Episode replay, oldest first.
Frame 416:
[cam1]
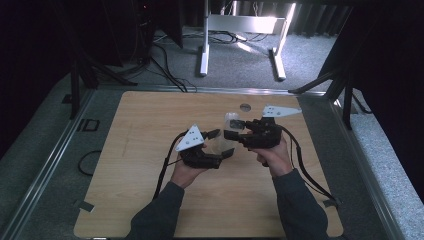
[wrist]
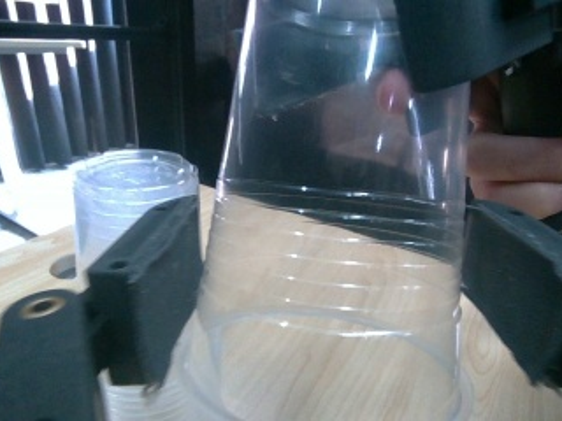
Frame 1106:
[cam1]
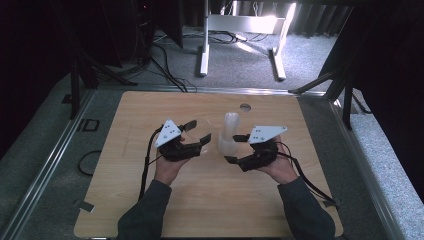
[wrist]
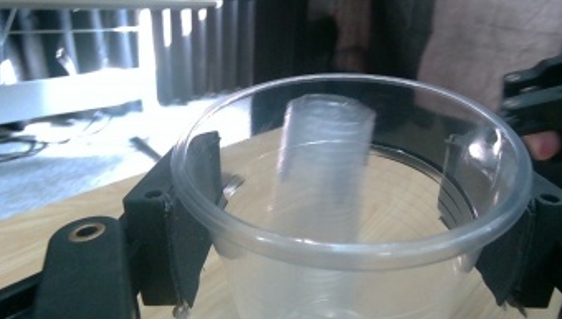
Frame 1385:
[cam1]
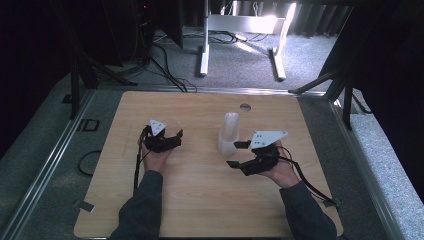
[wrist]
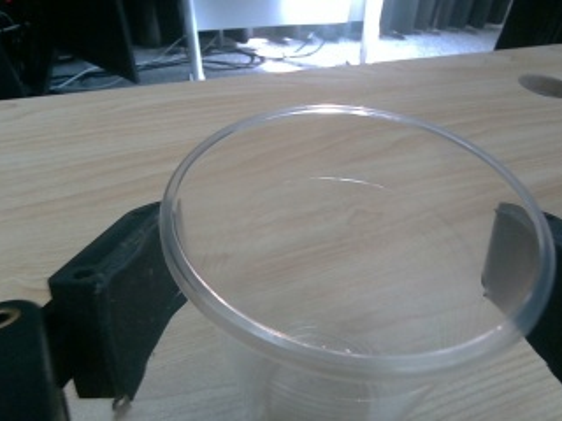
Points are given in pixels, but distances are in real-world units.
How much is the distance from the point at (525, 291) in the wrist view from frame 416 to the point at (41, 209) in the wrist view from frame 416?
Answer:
~197 centimetres
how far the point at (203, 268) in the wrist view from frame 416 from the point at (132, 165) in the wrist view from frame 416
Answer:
~9 centimetres
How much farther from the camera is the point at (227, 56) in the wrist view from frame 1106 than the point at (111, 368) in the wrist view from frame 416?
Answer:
240 centimetres
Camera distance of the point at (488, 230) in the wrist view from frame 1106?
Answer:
~6 centimetres
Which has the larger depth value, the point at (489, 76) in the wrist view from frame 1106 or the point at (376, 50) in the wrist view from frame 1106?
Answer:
The point at (376, 50) in the wrist view from frame 1106
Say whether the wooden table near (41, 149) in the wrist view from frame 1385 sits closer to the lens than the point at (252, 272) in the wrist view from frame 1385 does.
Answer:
No
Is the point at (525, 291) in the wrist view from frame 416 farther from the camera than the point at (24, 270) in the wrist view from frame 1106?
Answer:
No
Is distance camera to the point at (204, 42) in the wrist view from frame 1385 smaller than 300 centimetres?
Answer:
Yes
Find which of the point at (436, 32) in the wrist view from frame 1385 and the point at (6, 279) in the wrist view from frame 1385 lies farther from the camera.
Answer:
The point at (436, 32) in the wrist view from frame 1385
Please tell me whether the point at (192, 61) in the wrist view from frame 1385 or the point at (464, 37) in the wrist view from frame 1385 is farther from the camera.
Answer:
The point at (464, 37) in the wrist view from frame 1385
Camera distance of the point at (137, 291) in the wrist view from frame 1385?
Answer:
~8 centimetres
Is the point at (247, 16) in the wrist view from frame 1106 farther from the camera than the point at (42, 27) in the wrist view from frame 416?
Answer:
Yes
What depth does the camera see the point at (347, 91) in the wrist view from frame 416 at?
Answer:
~7 centimetres
